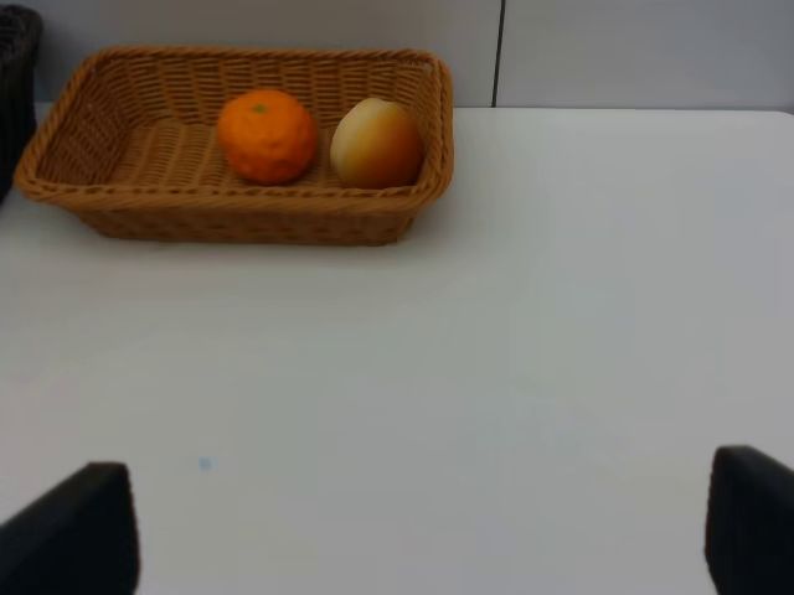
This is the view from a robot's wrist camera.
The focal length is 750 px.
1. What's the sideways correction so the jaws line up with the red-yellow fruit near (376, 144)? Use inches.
left 0.6 inches
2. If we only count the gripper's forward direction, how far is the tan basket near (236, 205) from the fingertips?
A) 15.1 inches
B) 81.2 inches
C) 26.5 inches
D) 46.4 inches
A)
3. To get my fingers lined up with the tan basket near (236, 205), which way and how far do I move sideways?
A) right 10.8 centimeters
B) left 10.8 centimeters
B)
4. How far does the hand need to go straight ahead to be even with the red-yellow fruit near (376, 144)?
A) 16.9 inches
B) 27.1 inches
A)
